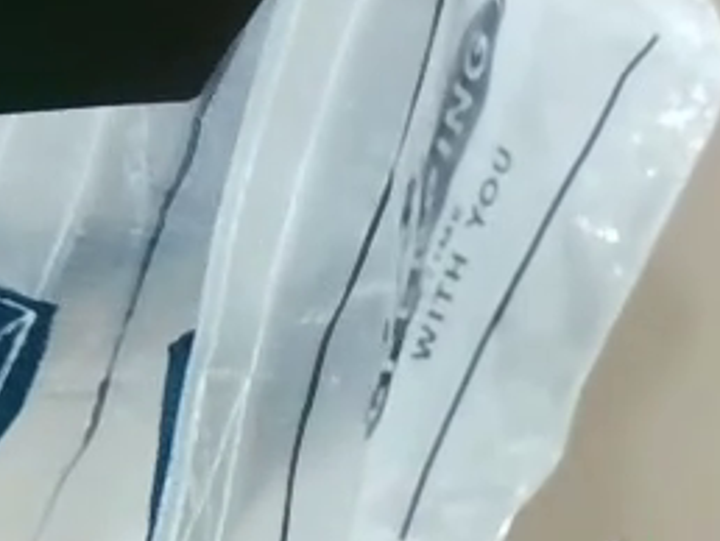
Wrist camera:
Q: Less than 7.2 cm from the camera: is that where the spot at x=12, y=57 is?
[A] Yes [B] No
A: B
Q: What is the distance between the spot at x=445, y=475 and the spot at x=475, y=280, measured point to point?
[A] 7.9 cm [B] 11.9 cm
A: A
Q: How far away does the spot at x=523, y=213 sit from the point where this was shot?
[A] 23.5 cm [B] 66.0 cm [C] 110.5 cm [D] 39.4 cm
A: D
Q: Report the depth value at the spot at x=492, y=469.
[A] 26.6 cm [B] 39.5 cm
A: B
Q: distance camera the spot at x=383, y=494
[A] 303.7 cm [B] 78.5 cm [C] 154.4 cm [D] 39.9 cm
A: D
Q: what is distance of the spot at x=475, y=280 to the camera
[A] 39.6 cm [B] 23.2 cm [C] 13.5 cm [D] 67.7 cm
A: A
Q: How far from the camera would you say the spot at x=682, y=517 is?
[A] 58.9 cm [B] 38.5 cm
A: B
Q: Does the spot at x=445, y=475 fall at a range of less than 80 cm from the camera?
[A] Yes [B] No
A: A
